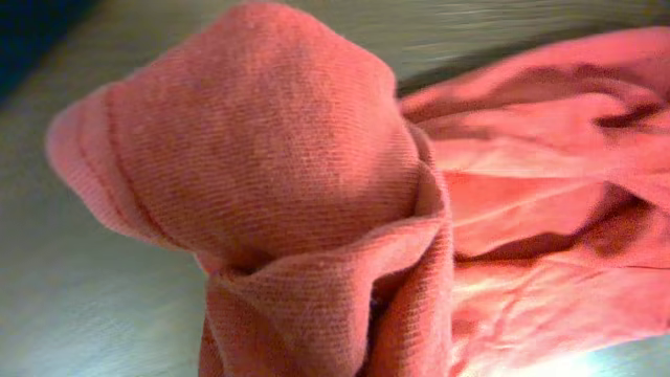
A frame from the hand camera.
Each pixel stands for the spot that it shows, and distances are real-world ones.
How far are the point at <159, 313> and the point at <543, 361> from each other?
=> 273 mm
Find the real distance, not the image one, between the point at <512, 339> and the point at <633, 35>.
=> 226 mm
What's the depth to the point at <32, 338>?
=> 164 mm
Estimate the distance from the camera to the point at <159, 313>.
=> 178 mm
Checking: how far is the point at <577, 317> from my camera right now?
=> 262 mm
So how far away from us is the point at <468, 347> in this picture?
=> 236 mm
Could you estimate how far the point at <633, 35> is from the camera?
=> 226 mm
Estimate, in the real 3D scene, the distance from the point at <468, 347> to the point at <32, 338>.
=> 253 mm
